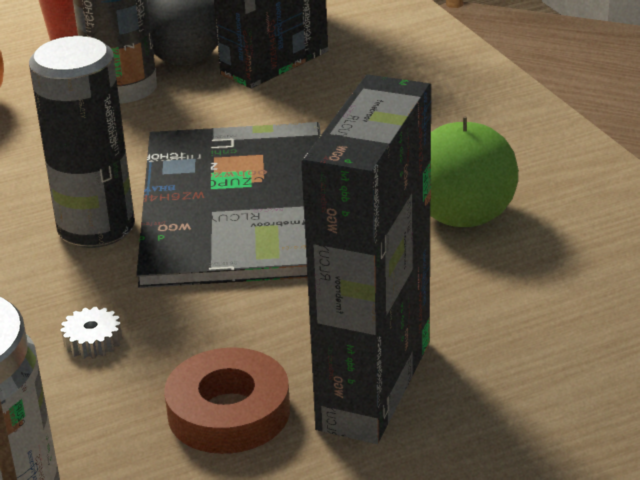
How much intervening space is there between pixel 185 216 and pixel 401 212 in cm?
25.6

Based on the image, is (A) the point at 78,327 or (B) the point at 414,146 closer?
(B) the point at 414,146

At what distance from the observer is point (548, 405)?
818mm

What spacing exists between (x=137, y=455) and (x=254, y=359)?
0.088m

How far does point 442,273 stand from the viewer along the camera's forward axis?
928mm

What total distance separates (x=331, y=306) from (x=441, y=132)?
234 mm

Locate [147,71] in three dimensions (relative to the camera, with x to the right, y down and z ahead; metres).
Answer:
(-0.135, -0.132, 1.133)

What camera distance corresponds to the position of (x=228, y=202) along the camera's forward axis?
38.93 inches

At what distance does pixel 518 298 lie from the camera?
902 millimetres

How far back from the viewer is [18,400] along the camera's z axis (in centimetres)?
67.2

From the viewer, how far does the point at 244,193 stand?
99.8 cm

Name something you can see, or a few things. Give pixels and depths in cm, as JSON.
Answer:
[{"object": "gear", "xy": [91, 333], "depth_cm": 86.9}, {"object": "box", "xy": [368, 254], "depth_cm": 72.5}]

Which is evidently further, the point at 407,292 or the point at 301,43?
the point at 301,43

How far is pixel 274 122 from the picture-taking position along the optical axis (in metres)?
1.099

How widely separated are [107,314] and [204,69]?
34.7 cm

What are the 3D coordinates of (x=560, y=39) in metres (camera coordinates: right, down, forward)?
(0.367, -0.306, 2.202)

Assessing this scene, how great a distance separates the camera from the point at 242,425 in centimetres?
78.5
